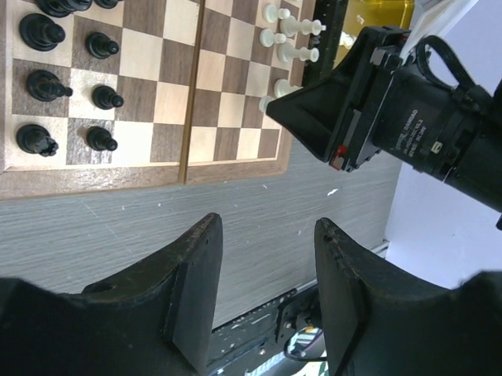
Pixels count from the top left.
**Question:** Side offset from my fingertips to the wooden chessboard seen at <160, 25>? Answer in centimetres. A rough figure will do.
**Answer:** 8 centimetres to the left

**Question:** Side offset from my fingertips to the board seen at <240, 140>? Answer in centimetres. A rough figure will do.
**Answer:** 3 centimetres to the left

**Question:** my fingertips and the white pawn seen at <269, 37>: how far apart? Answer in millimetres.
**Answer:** around 230 millimetres

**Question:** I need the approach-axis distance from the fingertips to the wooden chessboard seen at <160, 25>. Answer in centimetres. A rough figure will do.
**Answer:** around 16 centimetres

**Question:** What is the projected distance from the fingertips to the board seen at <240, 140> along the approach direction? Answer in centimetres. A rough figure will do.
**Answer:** around 17 centimetres

